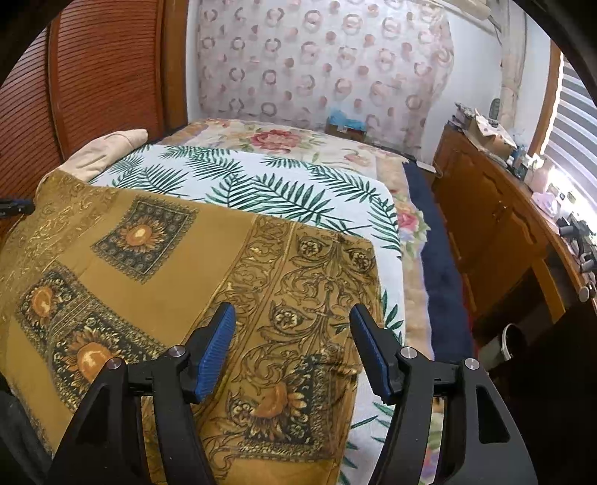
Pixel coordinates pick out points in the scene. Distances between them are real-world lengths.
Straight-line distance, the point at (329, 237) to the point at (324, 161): 0.906 meters.
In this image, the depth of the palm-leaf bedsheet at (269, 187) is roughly 0.294 meters.
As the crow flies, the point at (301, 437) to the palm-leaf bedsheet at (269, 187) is 0.273 meters.
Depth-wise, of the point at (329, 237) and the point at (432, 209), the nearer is the point at (329, 237).
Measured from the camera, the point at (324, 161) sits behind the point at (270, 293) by 0.846 meters.
